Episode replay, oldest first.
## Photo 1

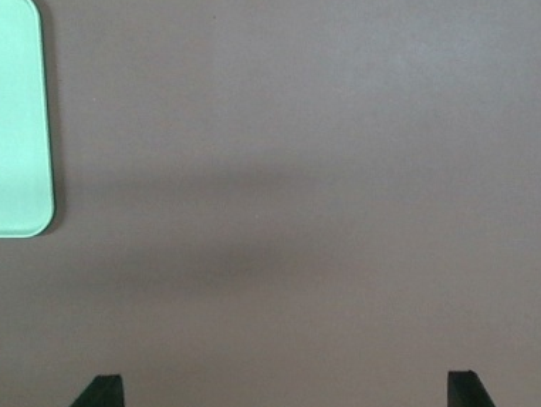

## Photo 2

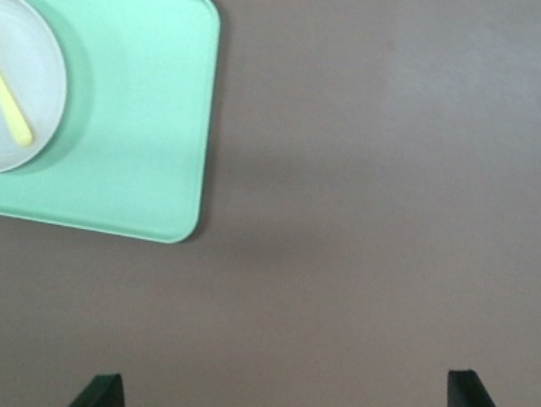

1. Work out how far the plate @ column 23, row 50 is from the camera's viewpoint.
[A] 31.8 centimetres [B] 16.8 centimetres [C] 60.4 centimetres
C
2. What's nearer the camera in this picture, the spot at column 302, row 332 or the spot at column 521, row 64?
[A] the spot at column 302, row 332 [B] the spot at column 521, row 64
B
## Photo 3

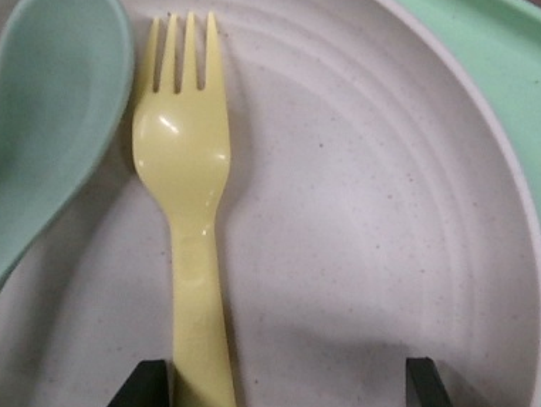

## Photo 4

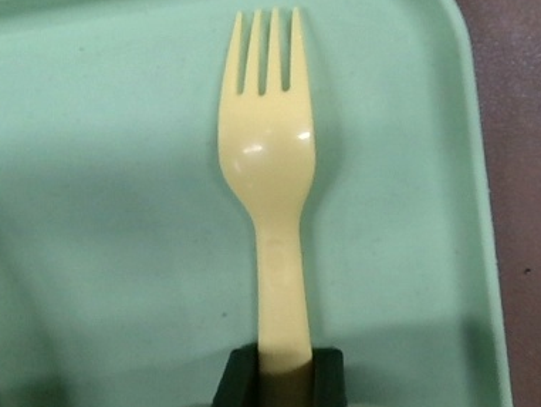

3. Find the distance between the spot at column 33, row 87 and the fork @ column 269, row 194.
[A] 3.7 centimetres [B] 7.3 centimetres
B
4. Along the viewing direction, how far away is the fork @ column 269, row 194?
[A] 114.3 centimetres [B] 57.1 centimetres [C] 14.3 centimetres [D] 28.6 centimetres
C
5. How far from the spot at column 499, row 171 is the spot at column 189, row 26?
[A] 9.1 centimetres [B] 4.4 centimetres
A
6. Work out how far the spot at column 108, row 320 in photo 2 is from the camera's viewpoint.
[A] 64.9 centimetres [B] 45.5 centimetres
A
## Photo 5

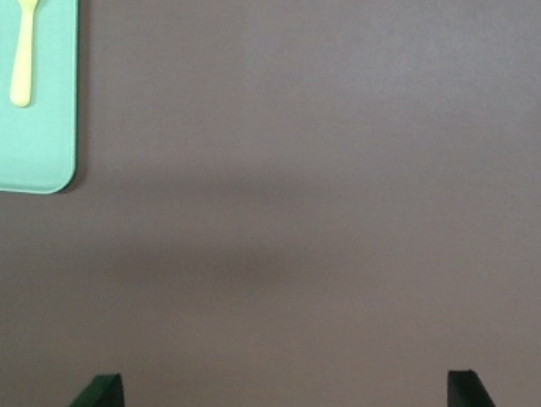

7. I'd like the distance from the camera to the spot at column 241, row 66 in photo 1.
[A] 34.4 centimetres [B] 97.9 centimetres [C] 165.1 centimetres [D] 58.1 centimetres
D
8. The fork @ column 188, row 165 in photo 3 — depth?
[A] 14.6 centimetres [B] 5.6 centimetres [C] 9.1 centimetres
A
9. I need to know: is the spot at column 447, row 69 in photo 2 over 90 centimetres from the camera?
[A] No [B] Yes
A
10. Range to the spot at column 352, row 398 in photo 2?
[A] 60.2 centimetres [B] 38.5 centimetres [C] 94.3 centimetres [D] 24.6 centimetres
A
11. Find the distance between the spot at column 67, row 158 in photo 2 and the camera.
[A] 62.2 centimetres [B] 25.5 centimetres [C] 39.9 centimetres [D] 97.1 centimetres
A
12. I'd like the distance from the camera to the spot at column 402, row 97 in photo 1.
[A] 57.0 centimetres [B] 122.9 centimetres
A
